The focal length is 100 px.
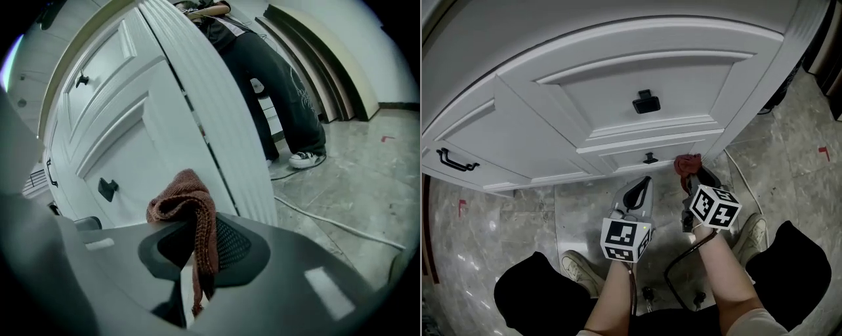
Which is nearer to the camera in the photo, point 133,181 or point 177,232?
point 177,232

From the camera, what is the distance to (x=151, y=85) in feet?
0.257

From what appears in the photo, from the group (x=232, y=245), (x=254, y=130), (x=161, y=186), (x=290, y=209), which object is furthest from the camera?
(x=290, y=209)

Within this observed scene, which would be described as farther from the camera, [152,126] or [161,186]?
[161,186]

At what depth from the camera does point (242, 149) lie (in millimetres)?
95

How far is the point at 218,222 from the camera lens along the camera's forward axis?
0.092 m

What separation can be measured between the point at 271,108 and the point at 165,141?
54.66 inches

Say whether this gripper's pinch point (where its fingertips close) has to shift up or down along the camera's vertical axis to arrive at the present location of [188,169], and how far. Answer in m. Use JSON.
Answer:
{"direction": "up", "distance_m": 0.048}

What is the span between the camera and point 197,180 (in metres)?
0.107

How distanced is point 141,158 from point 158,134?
1.53 inches

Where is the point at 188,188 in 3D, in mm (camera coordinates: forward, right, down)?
(102, -22, 24)

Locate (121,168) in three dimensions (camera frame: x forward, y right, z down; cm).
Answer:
(10.7, -11.9, 0.4)

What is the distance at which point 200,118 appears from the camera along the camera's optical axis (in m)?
0.088

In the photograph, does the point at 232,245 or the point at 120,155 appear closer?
the point at 232,245

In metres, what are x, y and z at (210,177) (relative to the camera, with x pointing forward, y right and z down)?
(0.102, 0.001, 0.013)

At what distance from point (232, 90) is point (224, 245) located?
144 millimetres

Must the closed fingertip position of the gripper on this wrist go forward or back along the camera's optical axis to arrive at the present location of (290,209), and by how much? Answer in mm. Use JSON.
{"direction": "forward", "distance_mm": 175}

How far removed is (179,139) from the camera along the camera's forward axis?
0.094 m

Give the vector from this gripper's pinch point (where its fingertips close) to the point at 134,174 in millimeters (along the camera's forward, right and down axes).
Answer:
(2, -89, -41)

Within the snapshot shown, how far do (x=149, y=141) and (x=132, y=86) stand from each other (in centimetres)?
7.1

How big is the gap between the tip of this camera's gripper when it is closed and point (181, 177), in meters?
0.046

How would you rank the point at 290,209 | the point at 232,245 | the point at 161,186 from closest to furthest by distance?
1. the point at 232,245
2. the point at 161,186
3. the point at 290,209

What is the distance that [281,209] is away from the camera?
0.306 metres

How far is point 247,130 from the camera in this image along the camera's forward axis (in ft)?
0.298

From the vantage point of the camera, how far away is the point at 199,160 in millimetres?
99

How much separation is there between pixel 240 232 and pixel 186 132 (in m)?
0.097

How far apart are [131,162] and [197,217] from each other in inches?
4.03
